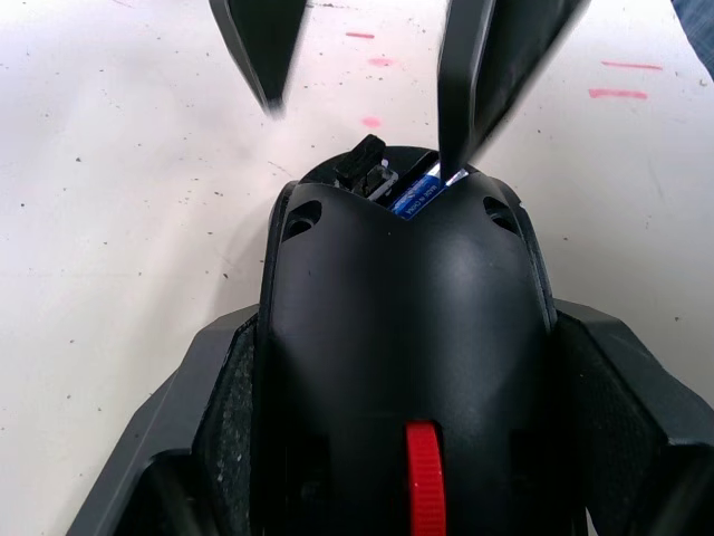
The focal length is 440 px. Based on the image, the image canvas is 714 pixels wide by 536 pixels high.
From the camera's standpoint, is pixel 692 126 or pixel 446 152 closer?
pixel 446 152

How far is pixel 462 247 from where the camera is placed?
8.9 cm

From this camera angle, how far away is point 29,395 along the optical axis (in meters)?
0.10

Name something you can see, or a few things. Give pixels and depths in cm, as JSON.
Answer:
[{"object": "red scroll wheel", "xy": [421, 487], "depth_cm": 6.3}]

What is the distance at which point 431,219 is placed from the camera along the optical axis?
9.2 cm

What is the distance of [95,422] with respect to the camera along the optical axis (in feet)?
0.31

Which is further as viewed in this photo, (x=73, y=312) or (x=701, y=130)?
(x=701, y=130)

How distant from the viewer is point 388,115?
6.10 inches

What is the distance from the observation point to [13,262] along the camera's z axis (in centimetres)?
11.8

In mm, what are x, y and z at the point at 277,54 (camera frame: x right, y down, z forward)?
(-20, -54, 107)

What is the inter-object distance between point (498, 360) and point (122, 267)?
0.326 feet

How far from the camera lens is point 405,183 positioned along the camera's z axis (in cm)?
10.3

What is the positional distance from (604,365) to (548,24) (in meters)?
0.05

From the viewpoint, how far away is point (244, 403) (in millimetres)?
72

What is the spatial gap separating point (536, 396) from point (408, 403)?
0.02m

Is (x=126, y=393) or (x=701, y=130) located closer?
(x=126, y=393)

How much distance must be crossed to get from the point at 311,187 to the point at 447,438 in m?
0.06

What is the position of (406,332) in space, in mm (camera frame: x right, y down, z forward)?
(9, 11, 79)
